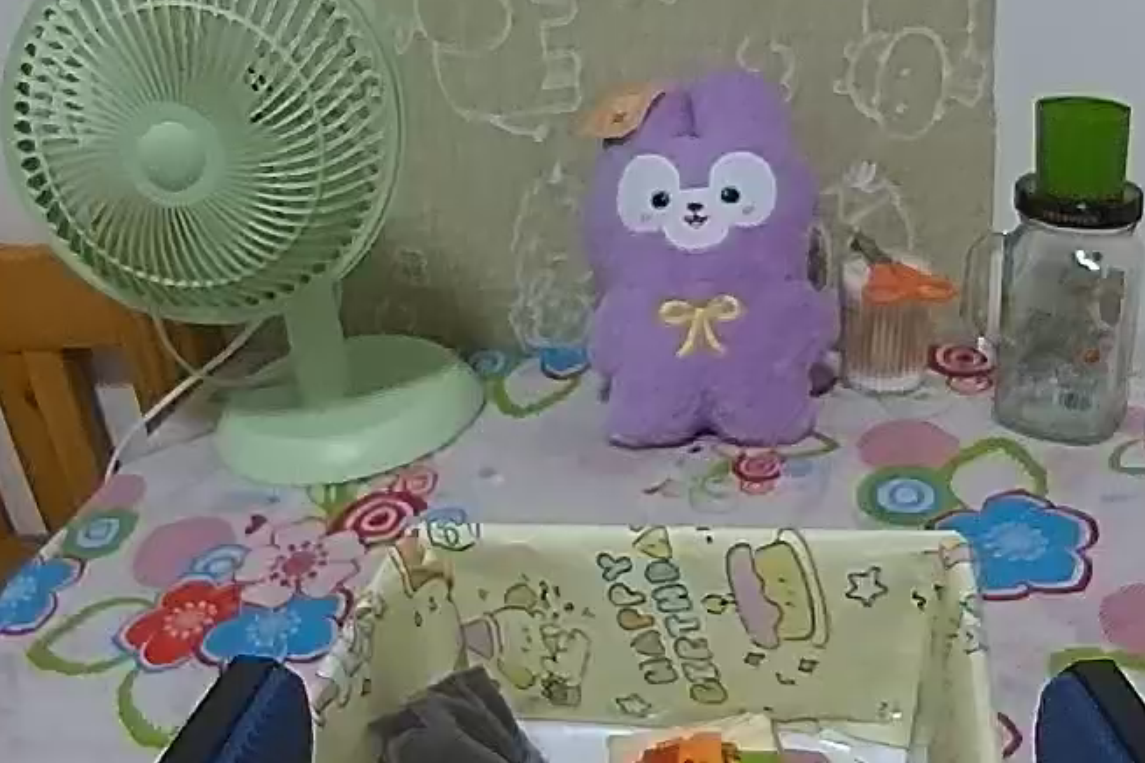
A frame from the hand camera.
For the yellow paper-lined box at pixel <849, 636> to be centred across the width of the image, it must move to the left.
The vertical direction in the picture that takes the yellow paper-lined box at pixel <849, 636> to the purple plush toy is up.
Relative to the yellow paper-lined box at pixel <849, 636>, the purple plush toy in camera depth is farther.
